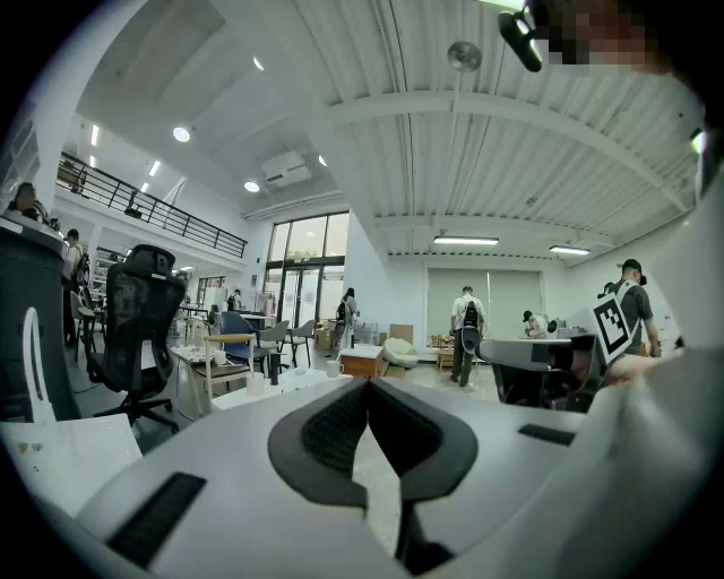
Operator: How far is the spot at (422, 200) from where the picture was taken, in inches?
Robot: About 90.4 inches.
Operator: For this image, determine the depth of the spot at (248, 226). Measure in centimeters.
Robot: About 602.2 centimeters.
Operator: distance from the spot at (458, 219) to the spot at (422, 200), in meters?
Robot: About 0.764 meters.
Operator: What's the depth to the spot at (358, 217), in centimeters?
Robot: About 245.6 centimeters.
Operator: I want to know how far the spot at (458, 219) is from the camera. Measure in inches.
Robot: About 99.7 inches.
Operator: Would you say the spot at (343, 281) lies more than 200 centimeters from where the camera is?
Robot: Yes.
